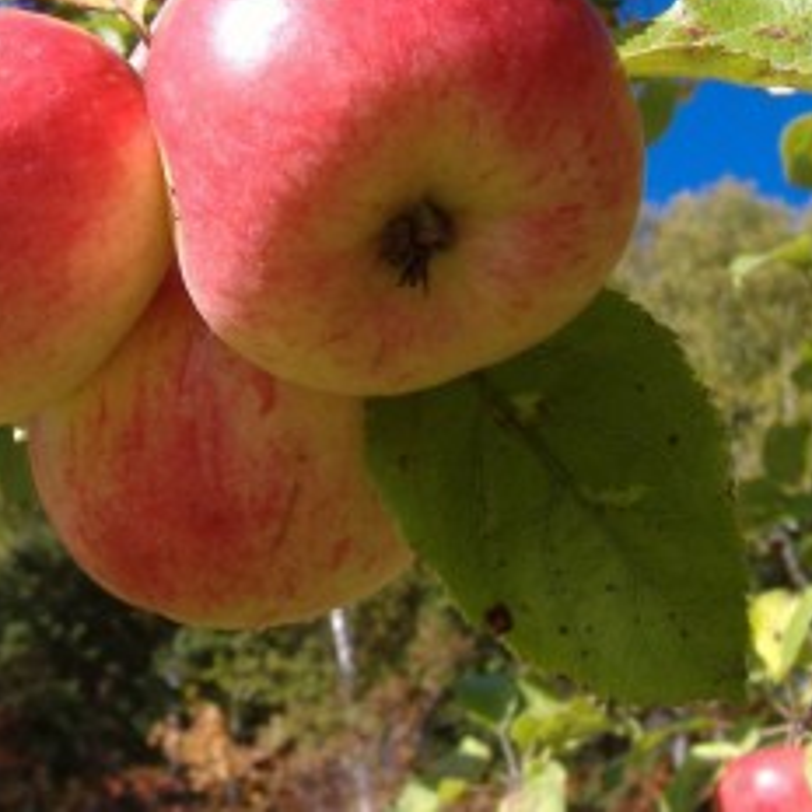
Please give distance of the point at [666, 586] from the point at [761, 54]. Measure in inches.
Around 3.2 inches.
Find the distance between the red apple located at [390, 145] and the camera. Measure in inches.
Around 13.2 inches.
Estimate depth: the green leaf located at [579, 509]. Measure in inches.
Around 14.6 inches.
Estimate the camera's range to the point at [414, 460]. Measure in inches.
Around 14.3 inches.
